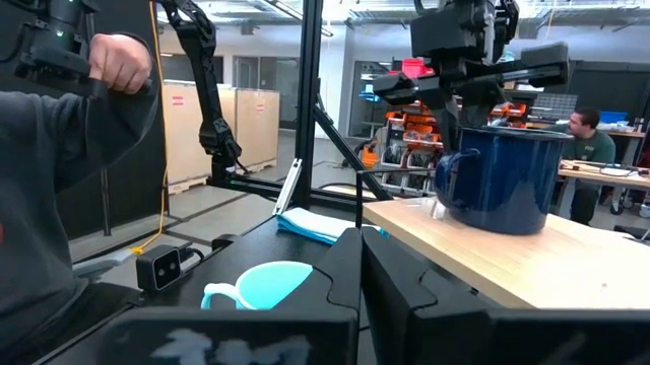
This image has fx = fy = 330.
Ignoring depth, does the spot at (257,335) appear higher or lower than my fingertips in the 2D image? lower
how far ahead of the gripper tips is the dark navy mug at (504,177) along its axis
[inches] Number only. 6.9
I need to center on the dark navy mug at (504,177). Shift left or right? right
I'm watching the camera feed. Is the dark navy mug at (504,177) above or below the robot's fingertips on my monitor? above
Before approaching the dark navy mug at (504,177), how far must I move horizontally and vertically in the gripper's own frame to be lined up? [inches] right by 5.7, down by 1.5
